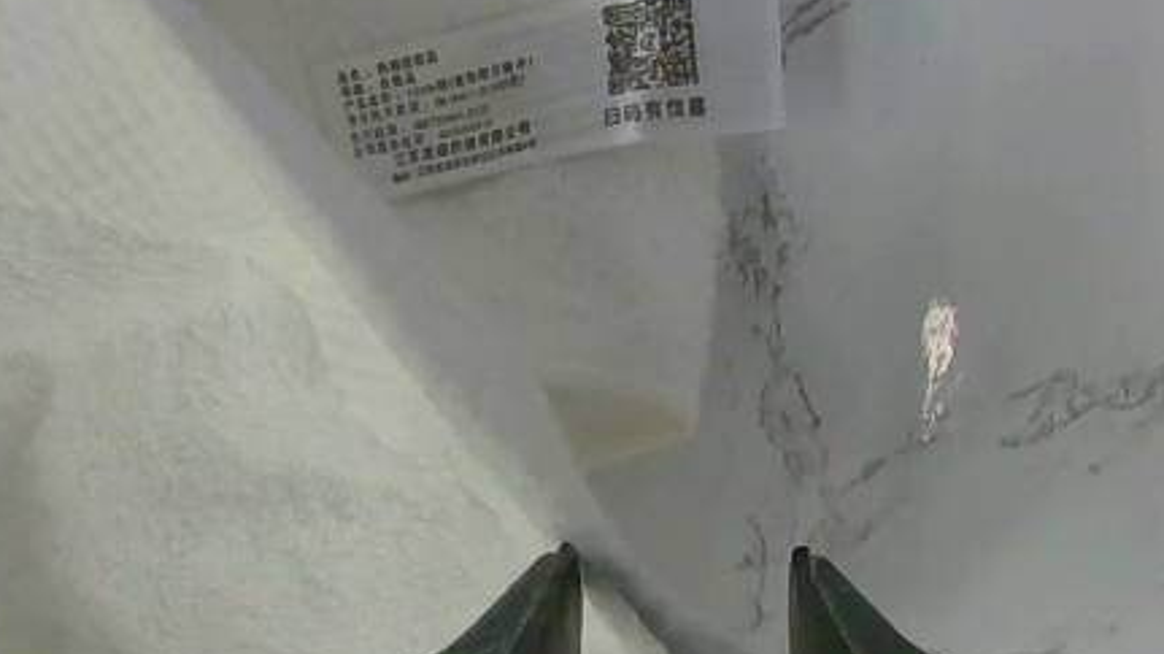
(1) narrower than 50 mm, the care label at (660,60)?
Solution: yes
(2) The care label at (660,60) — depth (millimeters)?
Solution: 172 mm
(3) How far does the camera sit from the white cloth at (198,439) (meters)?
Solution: 0.203 m
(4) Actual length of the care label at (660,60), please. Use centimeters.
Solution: 8.2 cm
